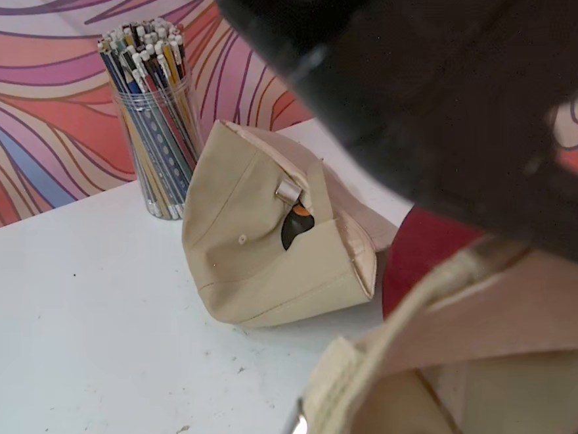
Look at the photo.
> Farther one, the point at (280, 292) or the point at (236, 229)?
the point at (236, 229)
> Farther one, the point at (16, 189) or the point at (214, 189)?
the point at (16, 189)
> How far back from the lens is the point at (227, 151)? Roughly is fine.
41 cm
> What depth would a depth sensor at the camera report for the point at (117, 48)? Roughly is fine.
39 cm
> Find the depth of the point at (54, 319). Roughly is fine.
41 cm
